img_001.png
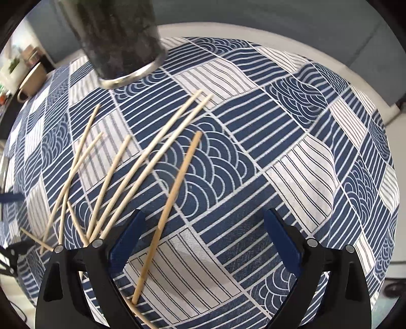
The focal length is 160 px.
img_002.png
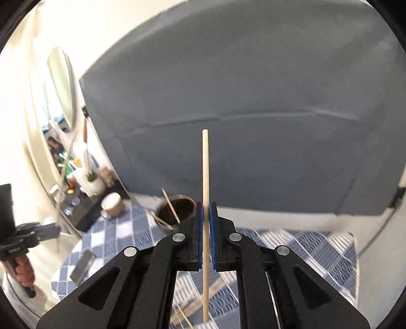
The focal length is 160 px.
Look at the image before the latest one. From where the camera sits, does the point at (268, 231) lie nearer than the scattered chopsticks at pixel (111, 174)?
yes
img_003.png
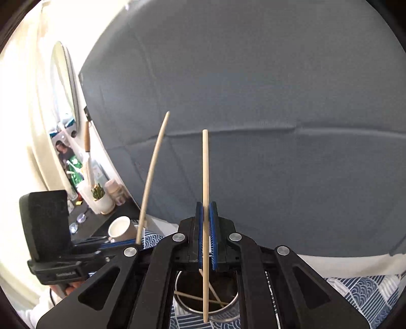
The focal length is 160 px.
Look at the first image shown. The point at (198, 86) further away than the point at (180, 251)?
yes
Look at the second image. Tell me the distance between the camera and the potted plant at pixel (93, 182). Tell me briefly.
It's 629 mm away.
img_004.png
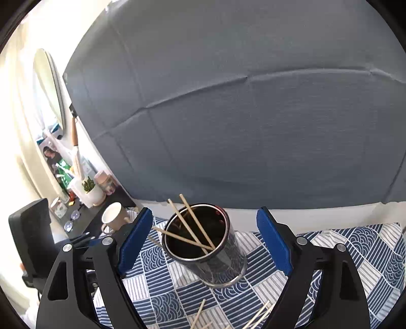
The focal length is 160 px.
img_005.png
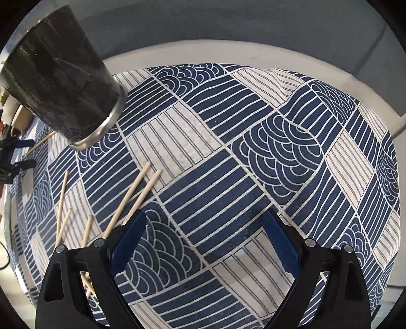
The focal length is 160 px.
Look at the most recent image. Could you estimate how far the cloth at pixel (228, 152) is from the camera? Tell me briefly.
The cloth at pixel (228, 152) sits about 135 mm away.
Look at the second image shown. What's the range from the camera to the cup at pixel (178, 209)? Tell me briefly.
About 391 mm.
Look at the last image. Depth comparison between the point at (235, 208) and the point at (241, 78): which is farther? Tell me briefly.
The farther one is the point at (241, 78).
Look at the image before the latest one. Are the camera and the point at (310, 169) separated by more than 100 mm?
yes
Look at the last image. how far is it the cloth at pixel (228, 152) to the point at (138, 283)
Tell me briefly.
Best guess: 147 mm.
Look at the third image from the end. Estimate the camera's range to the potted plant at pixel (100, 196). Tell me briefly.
Estimated at 534 mm.
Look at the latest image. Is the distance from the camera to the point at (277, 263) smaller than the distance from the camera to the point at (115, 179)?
yes
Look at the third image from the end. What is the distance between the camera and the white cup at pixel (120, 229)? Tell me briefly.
Roughly 458 mm.
